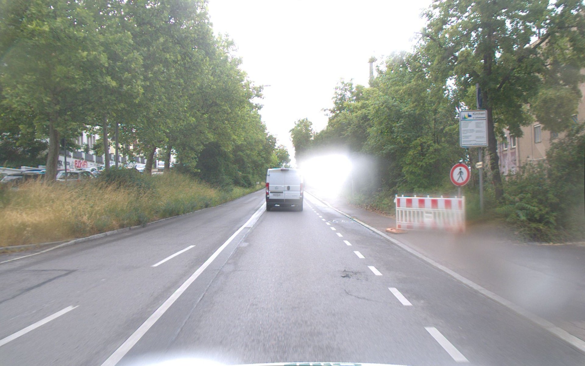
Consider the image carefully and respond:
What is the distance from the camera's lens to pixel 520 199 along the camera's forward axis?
42.9ft

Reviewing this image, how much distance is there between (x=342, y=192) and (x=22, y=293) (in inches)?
1383

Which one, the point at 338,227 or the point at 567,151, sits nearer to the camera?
the point at 567,151

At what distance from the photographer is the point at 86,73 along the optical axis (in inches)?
619

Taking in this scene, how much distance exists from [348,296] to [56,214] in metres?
9.86

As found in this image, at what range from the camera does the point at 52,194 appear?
17.6m

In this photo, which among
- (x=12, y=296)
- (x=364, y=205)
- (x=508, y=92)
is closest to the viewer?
(x=12, y=296)

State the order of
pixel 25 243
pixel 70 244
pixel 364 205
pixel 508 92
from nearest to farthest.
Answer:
pixel 25 243, pixel 70 244, pixel 508 92, pixel 364 205

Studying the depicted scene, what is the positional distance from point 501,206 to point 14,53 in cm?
1420

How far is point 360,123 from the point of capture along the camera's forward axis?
29.6 m

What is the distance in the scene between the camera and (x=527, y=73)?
1455cm

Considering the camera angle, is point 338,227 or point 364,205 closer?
point 338,227

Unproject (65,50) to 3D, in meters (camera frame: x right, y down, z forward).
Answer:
(-6.92, -3.67, 14.69)

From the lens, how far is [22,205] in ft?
48.5

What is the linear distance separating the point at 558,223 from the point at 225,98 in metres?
28.4

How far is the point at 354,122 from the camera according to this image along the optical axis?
3147cm

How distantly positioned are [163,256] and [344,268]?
385 centimetres

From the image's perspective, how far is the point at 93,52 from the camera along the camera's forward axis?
1448 cm

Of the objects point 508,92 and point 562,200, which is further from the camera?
point 508,92

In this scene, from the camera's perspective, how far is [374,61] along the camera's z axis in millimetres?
14998

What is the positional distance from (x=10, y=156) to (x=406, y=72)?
4086 centimetres

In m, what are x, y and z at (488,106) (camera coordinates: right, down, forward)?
(5.18, -1.88, 13.33)

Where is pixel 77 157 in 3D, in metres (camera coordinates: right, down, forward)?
(-24.97, -2.44, 55.99)
